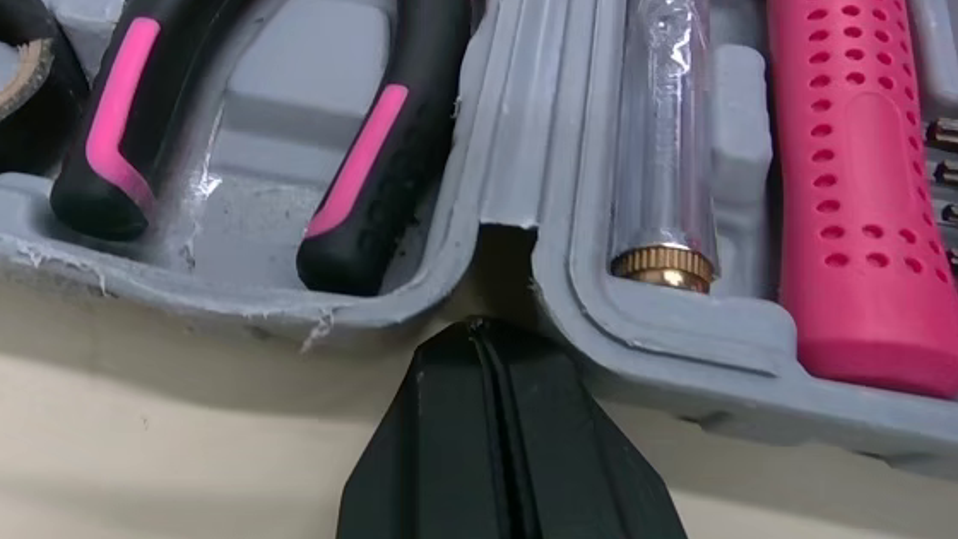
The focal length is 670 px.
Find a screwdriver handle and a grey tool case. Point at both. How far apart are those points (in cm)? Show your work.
Screwdriver handle: at (869, 298), depth ≈ 8.4 cm
Grey tool case: at (284, 98), depth ≈ 10.5 cm
Offset across the image ≈ 8.5 cm
Depth offset = 10.5 − 8.4 = 2.1 cm
Total distance = √(offset across the image² + depth offset²) = √(8.5² + 2.1²) = 8.8 cm
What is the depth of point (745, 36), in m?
0.12
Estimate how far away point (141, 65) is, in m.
0.10
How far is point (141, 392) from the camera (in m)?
0.10
